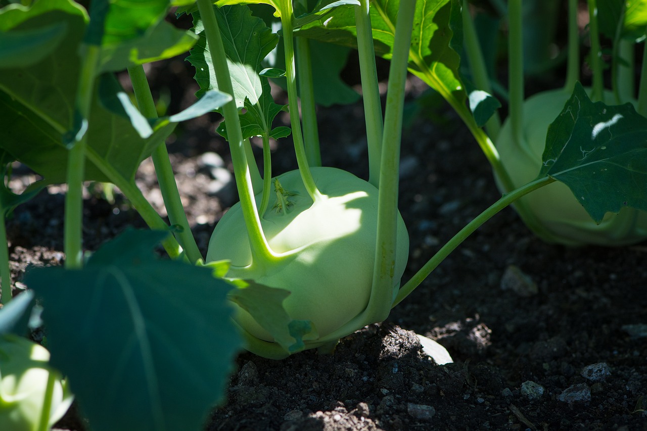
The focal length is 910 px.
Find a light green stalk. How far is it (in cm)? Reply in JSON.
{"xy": [79, 160], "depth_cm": 28.9}
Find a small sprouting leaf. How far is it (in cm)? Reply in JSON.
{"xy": [237, 52], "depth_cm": 36.5}
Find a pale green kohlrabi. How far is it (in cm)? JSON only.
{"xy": [311, 248], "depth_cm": 34.3}
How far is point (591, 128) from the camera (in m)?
0.375
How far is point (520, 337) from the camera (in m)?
0.440
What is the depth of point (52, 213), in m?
0.527
